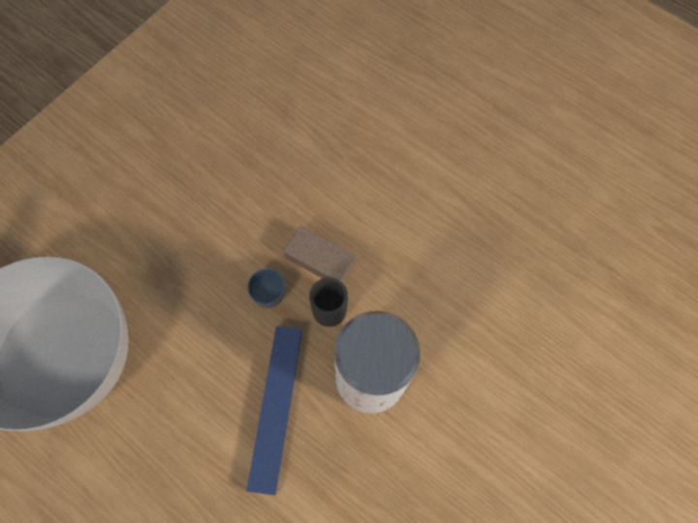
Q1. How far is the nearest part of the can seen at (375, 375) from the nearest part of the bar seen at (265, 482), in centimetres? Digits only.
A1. 3.8

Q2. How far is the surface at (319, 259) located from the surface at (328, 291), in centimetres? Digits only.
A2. 3.3

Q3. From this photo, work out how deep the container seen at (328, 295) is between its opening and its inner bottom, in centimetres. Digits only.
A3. 4.4

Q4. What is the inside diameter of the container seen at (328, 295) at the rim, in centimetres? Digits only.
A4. 3.0

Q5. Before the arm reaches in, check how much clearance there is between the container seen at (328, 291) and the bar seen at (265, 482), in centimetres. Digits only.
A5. 1.7

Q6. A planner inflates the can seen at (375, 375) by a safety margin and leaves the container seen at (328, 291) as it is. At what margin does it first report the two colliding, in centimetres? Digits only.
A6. 2.7

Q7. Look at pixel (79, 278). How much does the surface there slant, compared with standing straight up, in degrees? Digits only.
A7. 16

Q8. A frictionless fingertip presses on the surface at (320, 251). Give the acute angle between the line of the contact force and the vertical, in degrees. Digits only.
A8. 0

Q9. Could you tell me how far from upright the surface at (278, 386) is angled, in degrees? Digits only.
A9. 90

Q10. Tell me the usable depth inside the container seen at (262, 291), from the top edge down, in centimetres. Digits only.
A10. 1.5

